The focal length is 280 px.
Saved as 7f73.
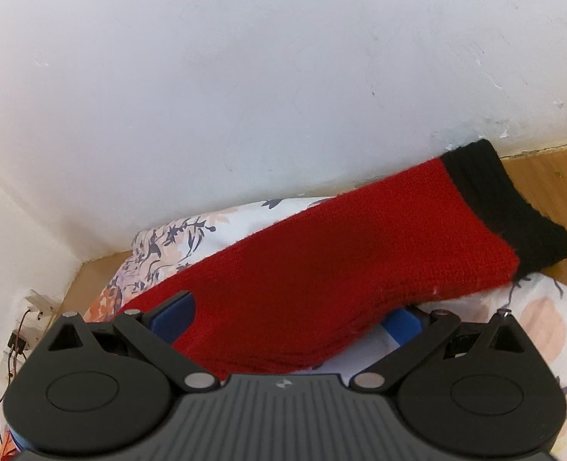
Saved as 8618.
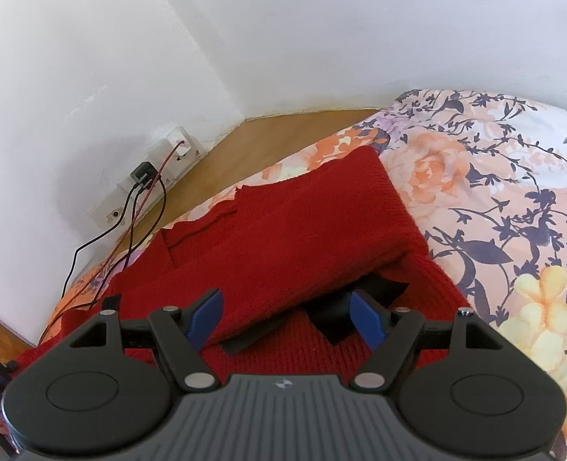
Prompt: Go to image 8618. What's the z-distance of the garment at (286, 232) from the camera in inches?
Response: Somewhere near 10.7 inches.

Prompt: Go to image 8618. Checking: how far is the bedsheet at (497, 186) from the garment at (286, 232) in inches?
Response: approx 8.1 inches

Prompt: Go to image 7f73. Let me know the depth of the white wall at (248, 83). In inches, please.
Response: I'd say 7.2 inches.

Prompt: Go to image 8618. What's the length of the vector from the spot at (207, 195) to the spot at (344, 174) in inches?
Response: Somewhere around 11.0 inches.

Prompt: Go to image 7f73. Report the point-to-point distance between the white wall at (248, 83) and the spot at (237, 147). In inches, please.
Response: I'd say 2.4 inches.

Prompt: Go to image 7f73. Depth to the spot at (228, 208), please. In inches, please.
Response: Its depth is about 11.2 inches.

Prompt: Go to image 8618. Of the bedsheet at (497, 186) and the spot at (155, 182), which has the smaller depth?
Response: Closer: the bedsheet at (497, 186)

